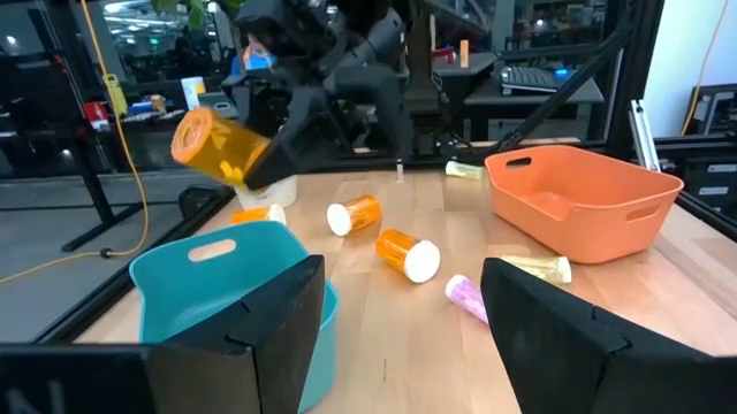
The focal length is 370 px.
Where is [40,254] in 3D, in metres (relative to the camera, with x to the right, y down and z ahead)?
(-2.025, 0.265, 2.257)

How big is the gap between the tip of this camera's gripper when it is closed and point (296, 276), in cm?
3.4

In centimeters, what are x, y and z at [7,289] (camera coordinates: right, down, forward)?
(-190.3, 40.7, 193.1)

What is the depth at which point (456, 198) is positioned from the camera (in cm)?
63.5

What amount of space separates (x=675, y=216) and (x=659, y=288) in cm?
19.9

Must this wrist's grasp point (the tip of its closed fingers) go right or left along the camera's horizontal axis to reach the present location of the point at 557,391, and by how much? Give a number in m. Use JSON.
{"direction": "right", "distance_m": 0.025}

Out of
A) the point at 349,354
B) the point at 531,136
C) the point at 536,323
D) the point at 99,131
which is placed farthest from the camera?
the point at 99,131

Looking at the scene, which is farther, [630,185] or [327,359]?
[630,185]

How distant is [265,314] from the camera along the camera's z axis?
0.07m

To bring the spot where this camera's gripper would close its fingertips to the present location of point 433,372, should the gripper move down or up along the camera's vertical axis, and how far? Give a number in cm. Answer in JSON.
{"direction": "down", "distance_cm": 11.6}

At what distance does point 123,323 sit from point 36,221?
3.24m

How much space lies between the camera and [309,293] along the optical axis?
88 millimetres

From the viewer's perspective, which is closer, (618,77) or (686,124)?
(618,77)

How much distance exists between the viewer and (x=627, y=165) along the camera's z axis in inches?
18.83

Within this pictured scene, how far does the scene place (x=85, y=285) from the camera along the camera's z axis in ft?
6.21

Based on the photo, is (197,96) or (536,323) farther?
(197,96)

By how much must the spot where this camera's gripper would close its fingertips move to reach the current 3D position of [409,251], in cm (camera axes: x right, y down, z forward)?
(3.2, 2.5, 30.8)

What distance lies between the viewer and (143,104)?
7.498 feet

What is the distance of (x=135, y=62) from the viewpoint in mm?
2894

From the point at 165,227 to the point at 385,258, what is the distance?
8.067ft

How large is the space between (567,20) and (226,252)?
352.1 cm

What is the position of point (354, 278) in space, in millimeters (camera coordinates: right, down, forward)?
(-21, 80, 445)

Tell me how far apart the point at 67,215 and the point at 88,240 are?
62.8 cm

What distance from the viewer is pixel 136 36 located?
283.4 centimetres

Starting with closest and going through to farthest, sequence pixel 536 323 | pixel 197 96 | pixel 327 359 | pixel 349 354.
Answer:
pixel 536 323
pixel 327 359
pixel 349 354
pixel 197 96

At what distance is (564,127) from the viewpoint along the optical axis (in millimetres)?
1064

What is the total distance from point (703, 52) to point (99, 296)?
3.66 m
